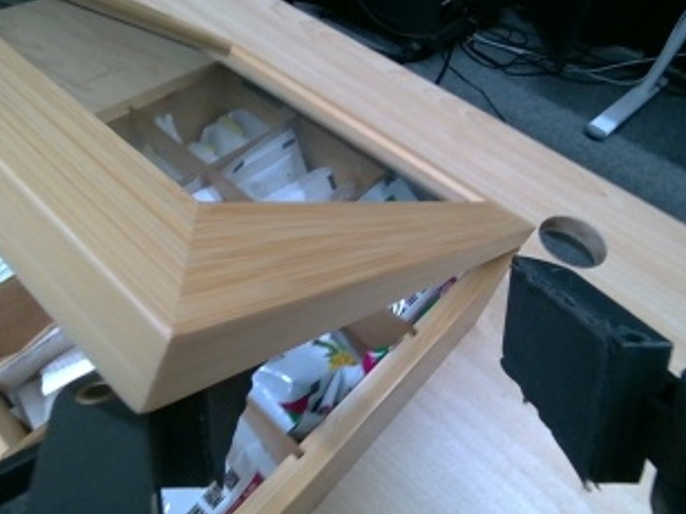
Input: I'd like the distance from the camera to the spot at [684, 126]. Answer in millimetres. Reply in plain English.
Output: In camera coordinates, the spot at [684, 126] has a depth of 1654 mm.
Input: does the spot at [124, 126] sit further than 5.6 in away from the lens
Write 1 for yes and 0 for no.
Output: 1
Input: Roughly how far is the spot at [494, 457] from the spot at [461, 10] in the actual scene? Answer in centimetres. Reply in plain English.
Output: Going straight from the spot at [494, 457] to the spot at [461, 10] covers 181.6 cm.
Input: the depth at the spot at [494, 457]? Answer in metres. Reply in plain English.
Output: The spot at [494, 457] has a depth from the camera of 0.253 m.
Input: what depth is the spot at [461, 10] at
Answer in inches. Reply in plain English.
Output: From the viewpoint of this photo, the spot at [461, 10] is 68.3 in away.
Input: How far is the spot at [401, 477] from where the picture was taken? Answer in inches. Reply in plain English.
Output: The range from the camera to the spot at [401, 477] is 9.5 in.
